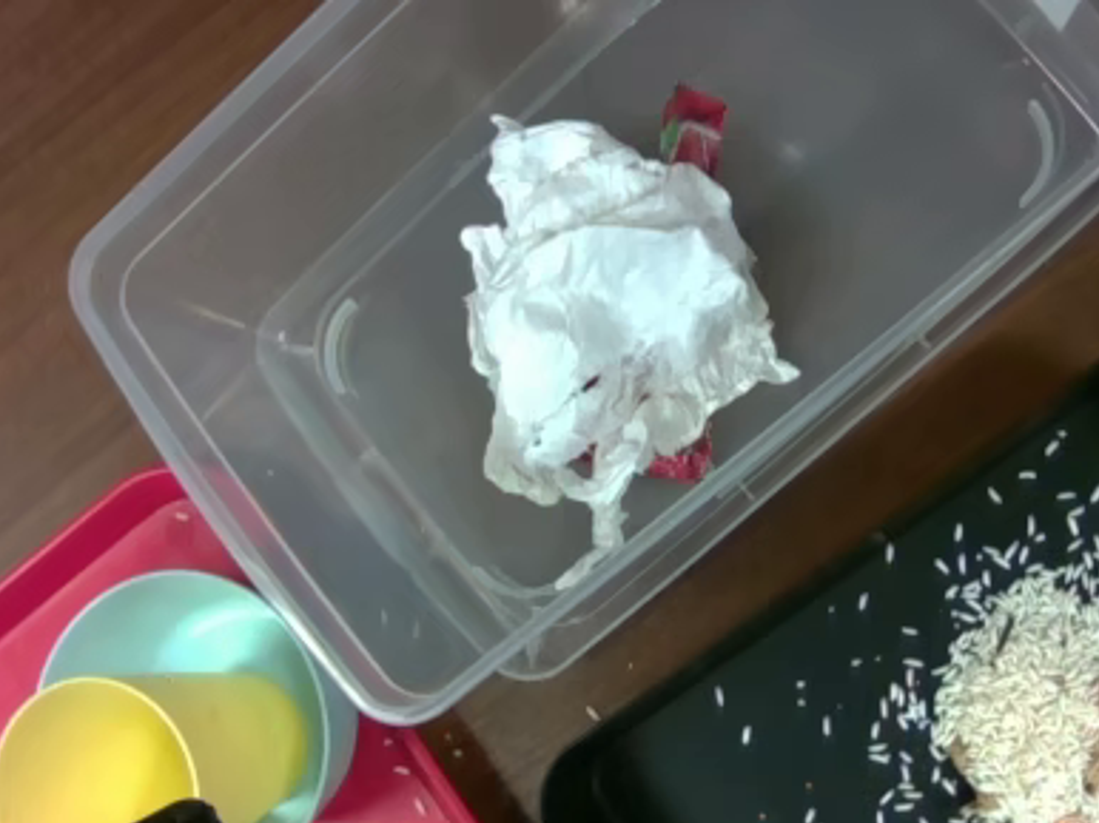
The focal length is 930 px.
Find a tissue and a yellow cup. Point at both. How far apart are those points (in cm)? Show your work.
Tissue: pixel (616, 303), depth: about 31.3 cm
Yellow cup: pixel (123, 744), depth: about 32.3 cm
Gap in the image plane: about 23.2 cm
Depth gap = 32.3 - 31.3 = 1.0 cm
Total distance = sqrt(gap in the image plane^2 + depth gap^2) = sqrt(23.2^2 + 1.0^2) = 23.2 cm
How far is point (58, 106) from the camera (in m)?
0.406
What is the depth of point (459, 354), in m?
0.366
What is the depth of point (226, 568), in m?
0.381
